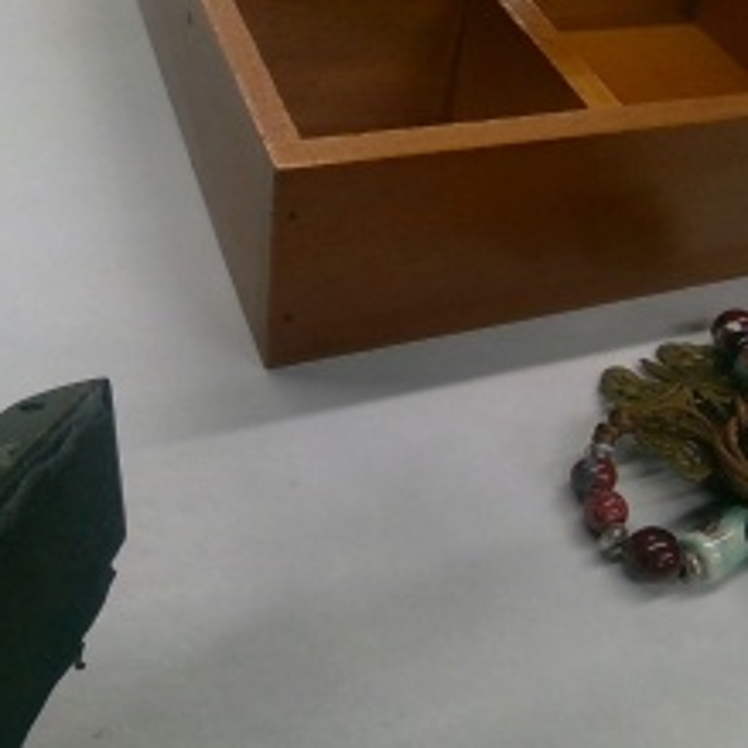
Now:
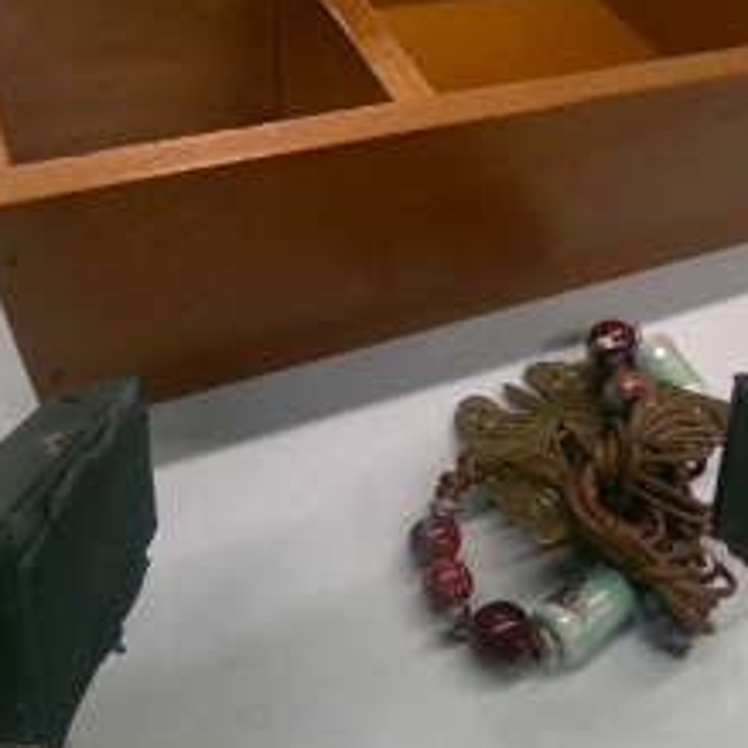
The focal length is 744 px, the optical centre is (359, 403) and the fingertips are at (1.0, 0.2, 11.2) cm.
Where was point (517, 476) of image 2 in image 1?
[662, 429]
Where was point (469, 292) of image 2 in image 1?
[612, 279]
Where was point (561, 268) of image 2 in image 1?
[689, 265]
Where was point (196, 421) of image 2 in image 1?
[384, 370]
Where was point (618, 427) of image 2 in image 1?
out of view
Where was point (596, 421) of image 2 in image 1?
[725, 391]
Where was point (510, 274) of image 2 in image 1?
[646, 268]
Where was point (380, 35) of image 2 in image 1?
[569, 54]
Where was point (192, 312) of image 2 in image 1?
[403, 273]
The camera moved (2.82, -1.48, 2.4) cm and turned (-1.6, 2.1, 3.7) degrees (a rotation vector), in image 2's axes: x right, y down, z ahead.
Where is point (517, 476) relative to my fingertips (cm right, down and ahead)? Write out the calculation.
Same point in image 1: (662, 429)
Lens distortion: small
Without the rotation = (662, 429) rotated by (1.6, -2.1, -3.7) degrees = (631, 390)
Shift in x = 631 - 517 = 114 px
Pixels from centre = 631 - 359 = 272 px
Depth = (focal length × move right - pixels from centre × move ahead) / shift = (744 × 2.82 - 272 × 2.4) / 114 = (2098.08 - 652.8) / 114 = 1445.28 / 114 = 12.7 cm
Right of the camera = (x - centre x) × depth / focal length = (517 - 359) × 12.7 / 744 = 2.7 cm
Down from the camera = (y - centre y) × depth / focal length = (476 - 403) × 12.7 / 744 = 1.2 cm
From the fingertips = (right, down, depth) - fingertips = (2.7, 1.2, 12.7) - (1.0, 0.2, 11.2) = (1.7, 1.0, 1.5) cm
Is that point where the fingertips would close? maybe
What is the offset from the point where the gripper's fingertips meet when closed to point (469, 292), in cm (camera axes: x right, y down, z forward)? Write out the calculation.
Same point in image 1: (612, 279)
Lens distortion: small
Without the rotation = (612, 279) rotated by (1.6, -2.1, -3.7) degrees = (574, 244)
Shift in x = 574 - 469 = 105 px
Pixels from centre = 574 - 359 = 215 px
Depth = (focal length × move right - pixels from centre × move ahead) / shift = (744 × 2.82 - 215 × 2.4) / 105 = (2098.08 - 516) / 105 = 1582.08 / 105 = 15.1 cm
Right of the camera = (x - centre x) × depth / focal length = (469 - 359) × 15.1 / 744 = 2.2 cm
Down from the camera = (y - centre y) × depth / focal length = (292 - 403) × 15.1 / 744 = -2.3 cm
From the fingertips = (right, down, depth) - fingertips = (2.2, -2.3, 15.1) - (1.0, 0.2, 11.2) = (1.2, -2.5, 3.9) cm
Is that point where the fingertips would close? no
